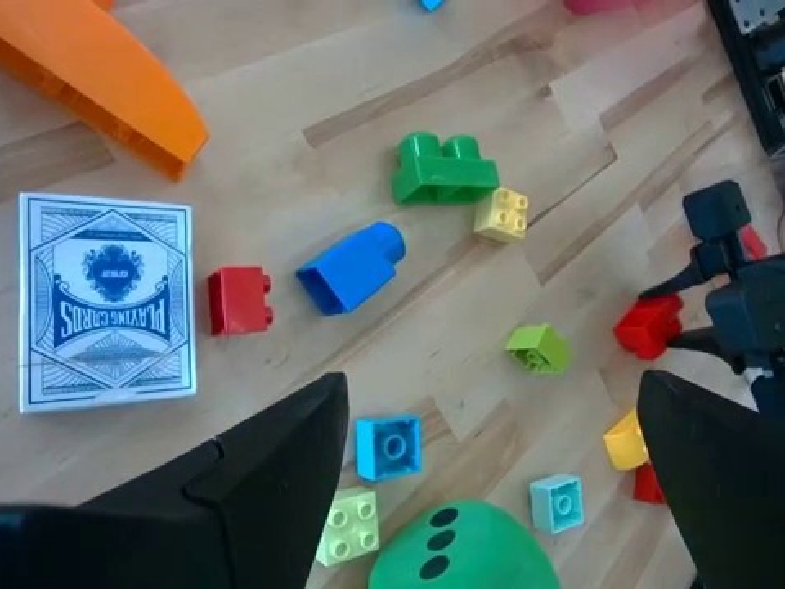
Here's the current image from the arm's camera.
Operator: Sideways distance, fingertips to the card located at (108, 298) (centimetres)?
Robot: Just about 16.1 cm left.
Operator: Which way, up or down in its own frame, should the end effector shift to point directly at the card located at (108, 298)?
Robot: Move the gripper down.
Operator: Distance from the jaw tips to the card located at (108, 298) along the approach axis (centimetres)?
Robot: Still 12.0 cm.
